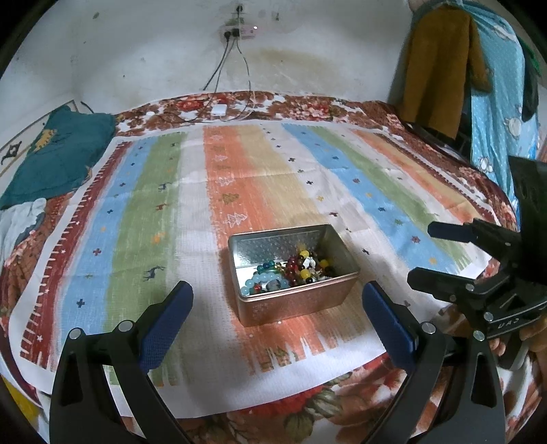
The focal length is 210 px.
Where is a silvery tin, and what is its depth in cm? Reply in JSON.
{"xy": [294, 296], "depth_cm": 21.0}
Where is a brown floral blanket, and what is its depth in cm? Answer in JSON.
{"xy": [308, 109], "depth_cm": 97.4}
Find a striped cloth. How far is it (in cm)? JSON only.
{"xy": [154, 212], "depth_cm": 36.4}
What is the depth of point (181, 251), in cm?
30.2
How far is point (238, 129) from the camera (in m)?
0.723
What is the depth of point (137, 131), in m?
0.690
